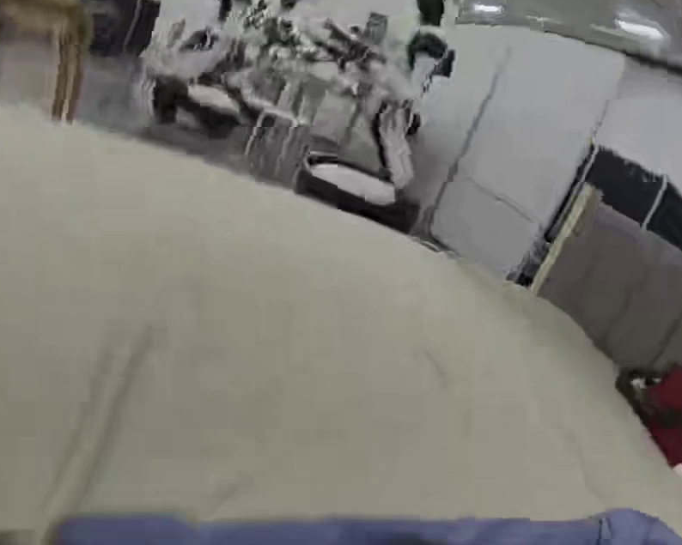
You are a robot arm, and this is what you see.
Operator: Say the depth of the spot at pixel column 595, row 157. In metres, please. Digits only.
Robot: 4.417
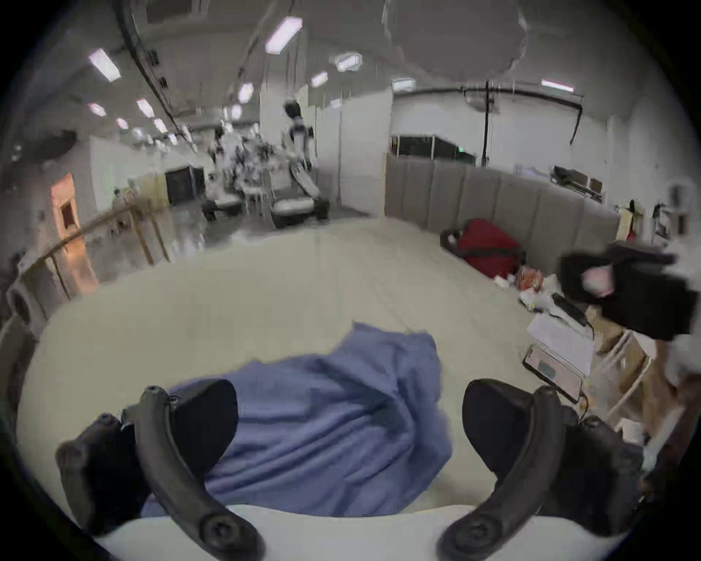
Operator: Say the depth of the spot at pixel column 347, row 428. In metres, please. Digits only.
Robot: 0.225
